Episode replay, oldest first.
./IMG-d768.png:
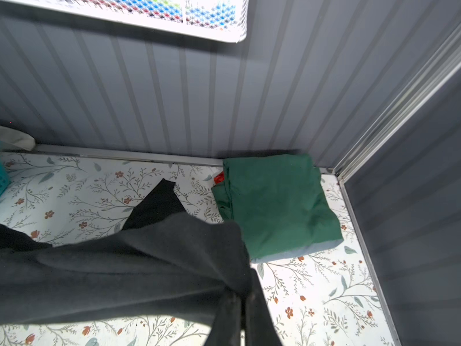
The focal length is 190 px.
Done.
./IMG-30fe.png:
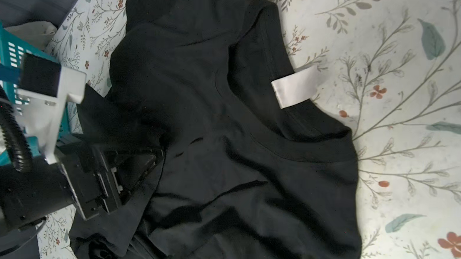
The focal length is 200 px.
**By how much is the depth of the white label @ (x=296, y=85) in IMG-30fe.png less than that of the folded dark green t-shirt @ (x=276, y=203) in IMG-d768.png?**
20 centimetres.

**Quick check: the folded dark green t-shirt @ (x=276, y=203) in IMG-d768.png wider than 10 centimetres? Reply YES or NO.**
YES.

